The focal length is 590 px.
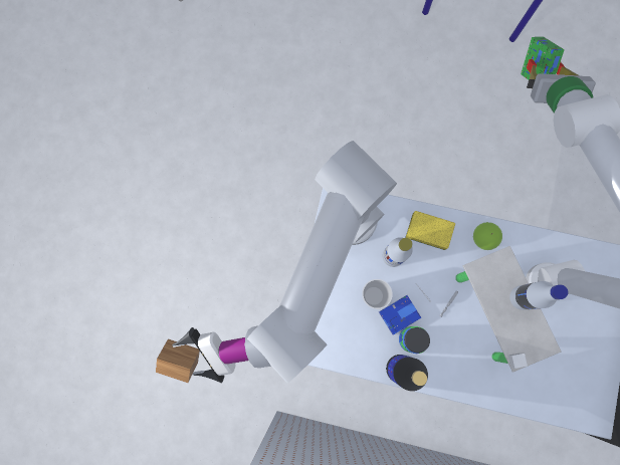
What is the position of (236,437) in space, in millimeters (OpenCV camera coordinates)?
(-282, 789, 2255)

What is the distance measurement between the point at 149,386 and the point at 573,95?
183.6cm

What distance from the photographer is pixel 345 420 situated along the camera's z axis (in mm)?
2261

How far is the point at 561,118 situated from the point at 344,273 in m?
0.71

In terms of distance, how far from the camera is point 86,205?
2411 millimetres

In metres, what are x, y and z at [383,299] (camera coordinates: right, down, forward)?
(0.195, 0.179, 1.573)

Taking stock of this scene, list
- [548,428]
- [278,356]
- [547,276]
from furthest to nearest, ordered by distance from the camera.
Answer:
[548,428] > [547,276] > [278,356]

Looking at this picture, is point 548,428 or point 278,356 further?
point 548,428

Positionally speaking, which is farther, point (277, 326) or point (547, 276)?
point (547, 276)

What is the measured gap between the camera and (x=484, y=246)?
1.56 metres

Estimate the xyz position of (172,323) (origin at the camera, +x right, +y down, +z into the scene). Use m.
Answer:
(-0.549, 0.365, 2.328)

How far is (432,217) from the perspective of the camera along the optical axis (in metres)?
1.59

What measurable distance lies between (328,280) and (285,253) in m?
1.28

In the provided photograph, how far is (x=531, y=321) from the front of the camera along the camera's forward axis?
1.45 m

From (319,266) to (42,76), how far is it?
198.7 cm

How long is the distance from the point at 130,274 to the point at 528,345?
1.56 m

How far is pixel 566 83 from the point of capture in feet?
3.75

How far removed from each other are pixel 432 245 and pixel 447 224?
69 millimetres

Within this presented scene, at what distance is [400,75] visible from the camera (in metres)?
2.48

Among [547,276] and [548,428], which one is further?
[548,428]

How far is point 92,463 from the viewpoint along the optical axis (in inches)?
88.40

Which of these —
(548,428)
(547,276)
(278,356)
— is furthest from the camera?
(548,428)

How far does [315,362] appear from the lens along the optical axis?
156.8cm
